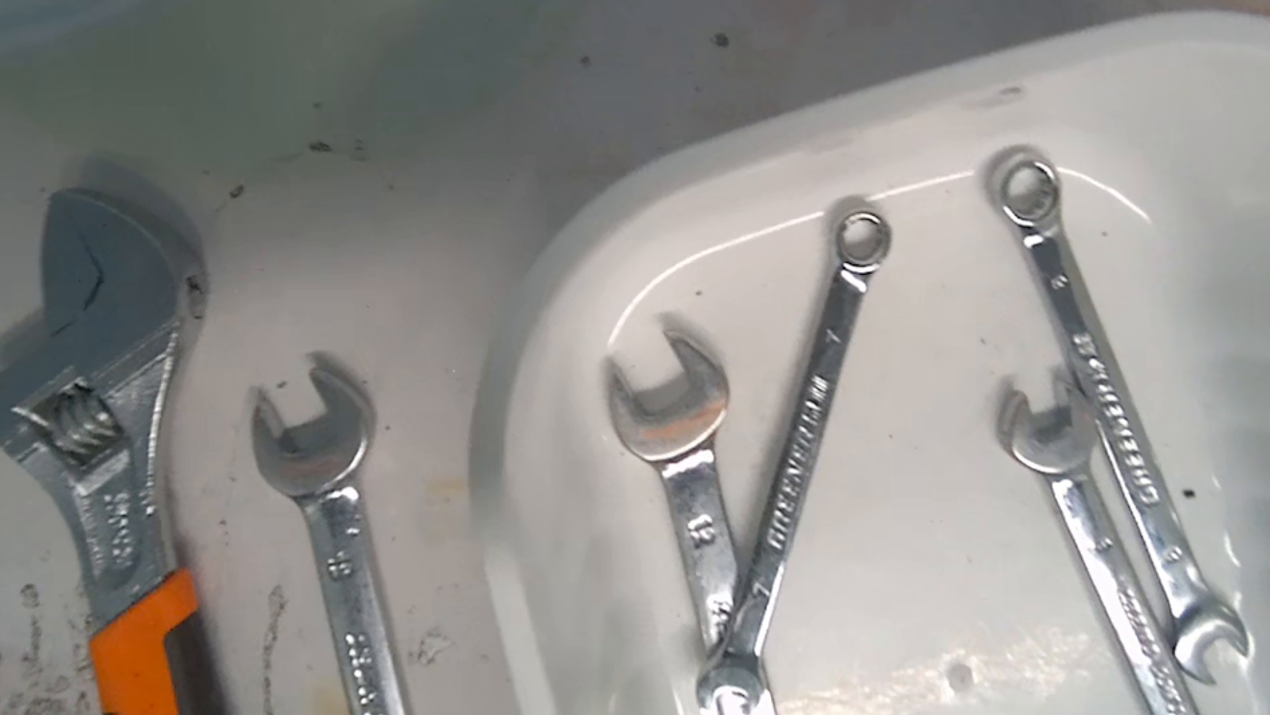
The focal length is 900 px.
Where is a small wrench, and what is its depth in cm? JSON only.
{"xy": [1019, 177], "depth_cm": 20.1}
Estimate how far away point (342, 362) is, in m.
0.205
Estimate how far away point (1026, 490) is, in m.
0.205
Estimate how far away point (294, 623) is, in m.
0.209
